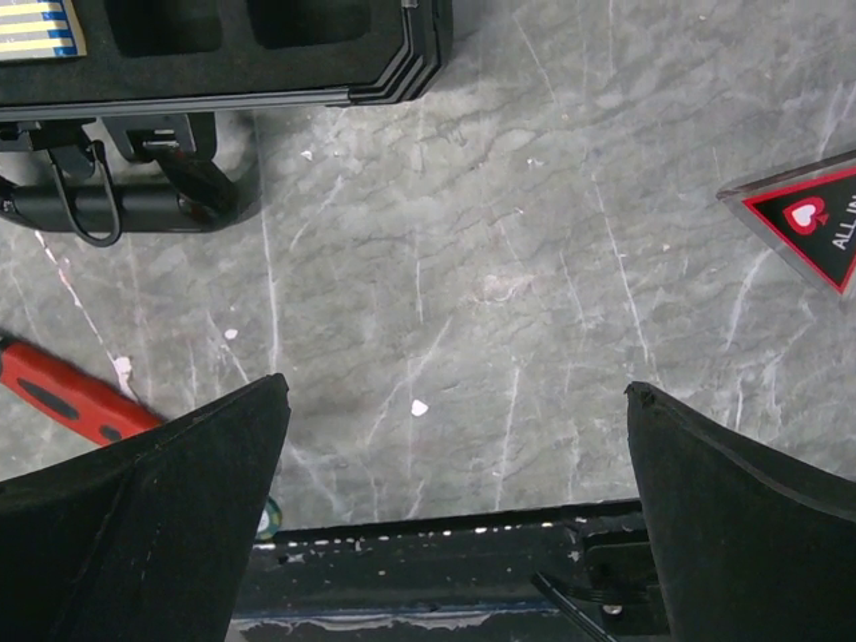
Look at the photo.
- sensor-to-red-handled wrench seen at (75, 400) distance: 13 in.
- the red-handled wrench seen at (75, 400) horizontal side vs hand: Left.
